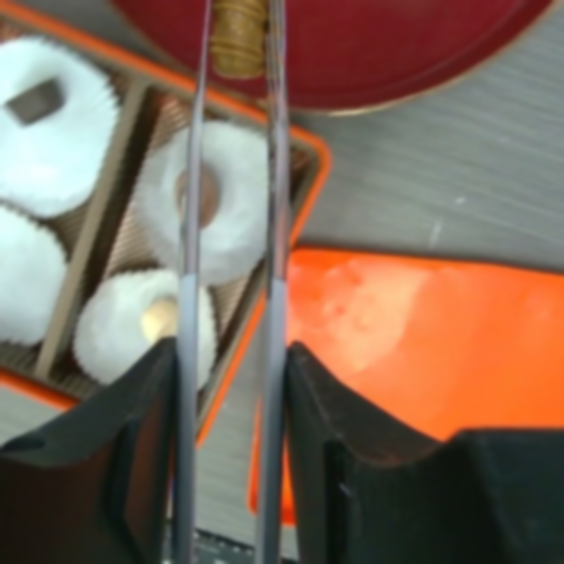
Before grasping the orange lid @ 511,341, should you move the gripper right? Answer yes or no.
Yes.

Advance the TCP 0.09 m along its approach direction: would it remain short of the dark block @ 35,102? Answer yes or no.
Yes.

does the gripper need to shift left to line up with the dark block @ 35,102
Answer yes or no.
Yes.

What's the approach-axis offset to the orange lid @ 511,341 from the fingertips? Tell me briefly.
Approx. 0.101 m.

